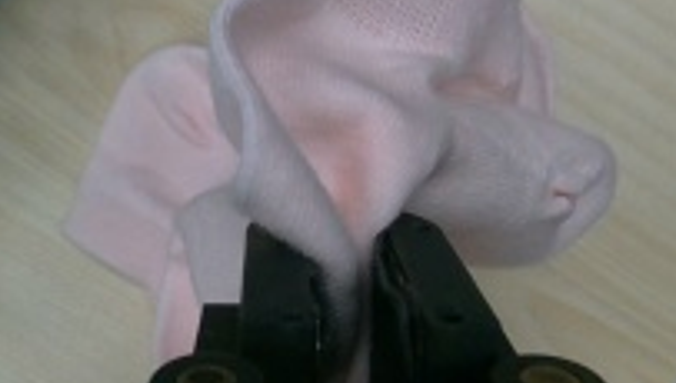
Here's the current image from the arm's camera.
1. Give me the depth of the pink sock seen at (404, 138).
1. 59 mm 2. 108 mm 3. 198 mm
2
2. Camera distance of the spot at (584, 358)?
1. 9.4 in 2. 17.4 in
1
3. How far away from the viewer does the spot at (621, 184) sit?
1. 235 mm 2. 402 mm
1
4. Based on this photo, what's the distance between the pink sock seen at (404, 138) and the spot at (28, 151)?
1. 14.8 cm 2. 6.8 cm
1
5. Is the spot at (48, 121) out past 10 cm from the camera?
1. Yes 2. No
1
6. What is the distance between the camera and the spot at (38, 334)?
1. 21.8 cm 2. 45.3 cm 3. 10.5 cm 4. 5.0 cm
1
